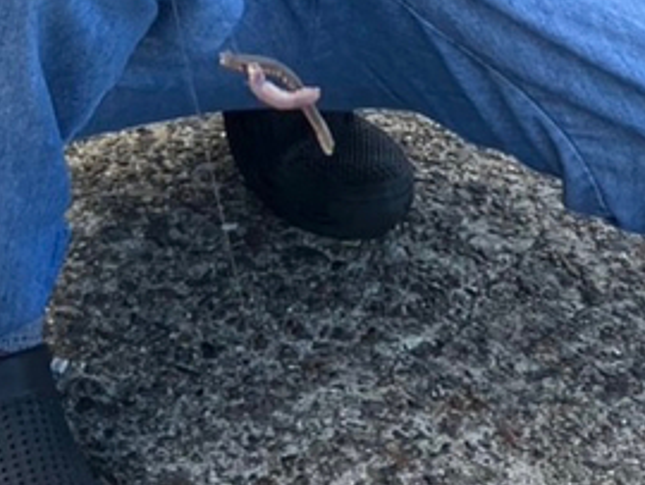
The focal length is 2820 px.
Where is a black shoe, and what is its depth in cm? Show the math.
Position in the image: (318, 175)
Endpoints: (225, 134), (412, 204)
Apparent size = sqrt((412 - 225)^2 + (204 - 134)^2) = 200 px
Real size: about 11.5 cm
Depth = focal length * real size / apparent size = 2820 * 11.5 / 200 = 162.2 cm
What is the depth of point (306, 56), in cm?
146.6
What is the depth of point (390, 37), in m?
1.458
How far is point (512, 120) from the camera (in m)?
1.465
